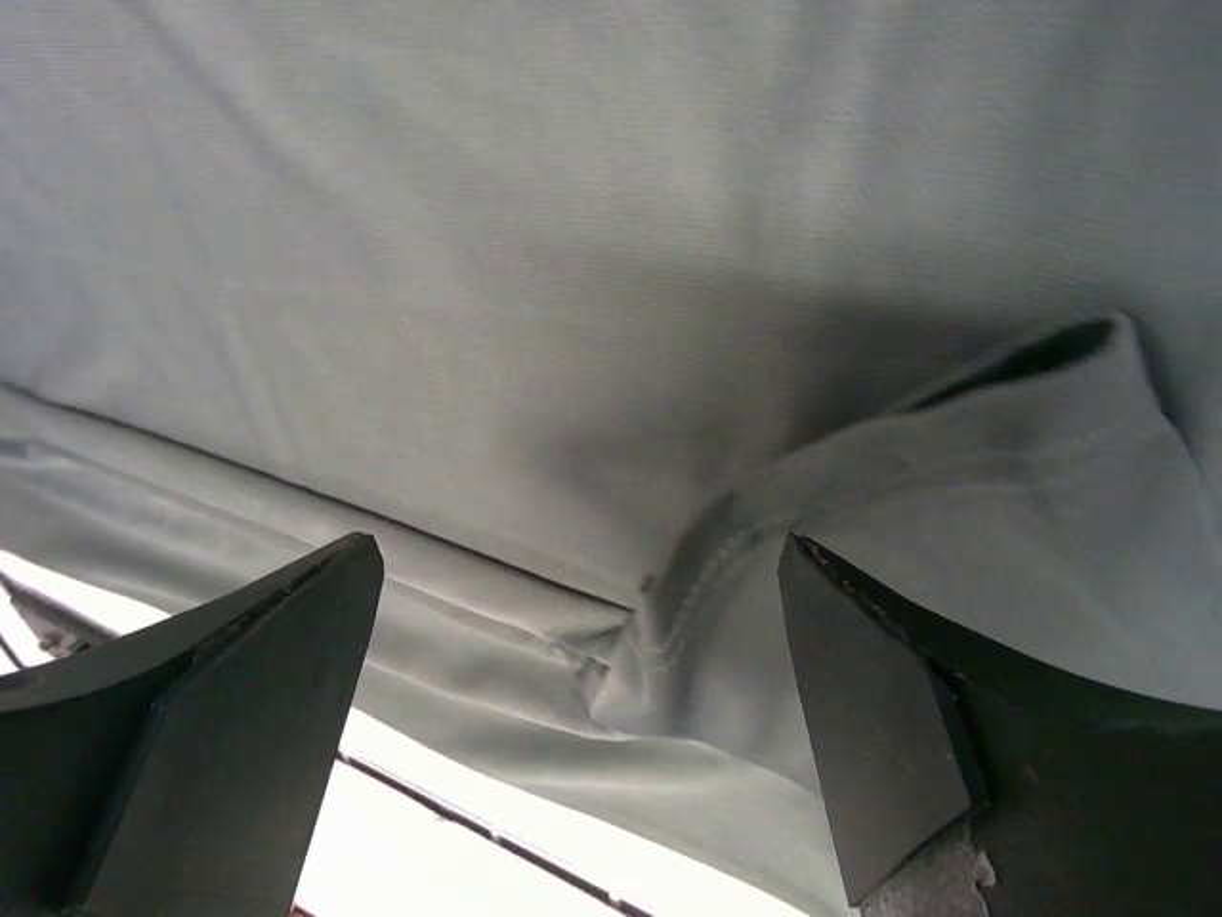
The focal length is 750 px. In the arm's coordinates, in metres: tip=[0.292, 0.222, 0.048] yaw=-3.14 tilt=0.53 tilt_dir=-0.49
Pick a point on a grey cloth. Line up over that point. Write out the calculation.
Grey cloth: at (485, 285)
Where the gripper would land: (656, 459)
Offset right in the image ≈ -0.043 m
Offset up in the image ≈ 0.034 m
Image right, in the arm's axes = (cos(yaw), sin(yaw)) = (cos(-3.14), sin(-3.14)) = (-1.000, -0.002)
Image up, in the arm's axes = (-sin(yaw), cos(yaw)) = (0.002, -1.000)
Move = offset right × image right + offset up × image up = -0.043 × (-1.000, -0.002) + 0.034 × (0.002, -1.000) = (0.043, -0.034) m
New position = tip + move = (0.292, 0.222) + (0.043, -0.034) = (0.335, 0.188) m
Distance to move = √(0.043² + (-0.034)²) = 0.055 m
Lined up before the move (within 0.02 m)? 0.055 ≥ 0.02, so no
